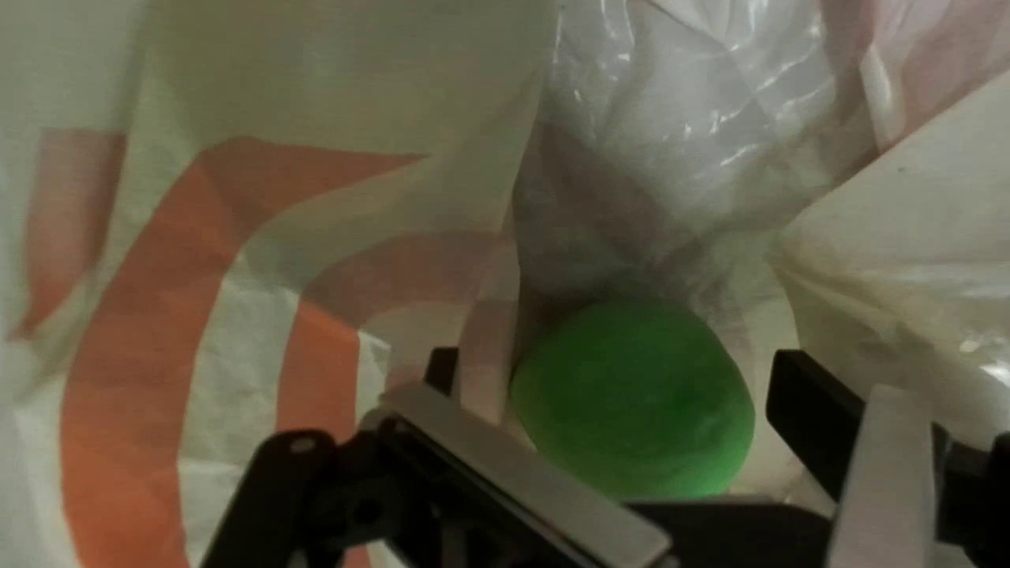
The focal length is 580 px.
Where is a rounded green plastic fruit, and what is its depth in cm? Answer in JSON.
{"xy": [633, 405], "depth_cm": 16.7}
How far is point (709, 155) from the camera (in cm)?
19.0
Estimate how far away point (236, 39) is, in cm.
15.0
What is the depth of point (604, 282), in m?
0.204
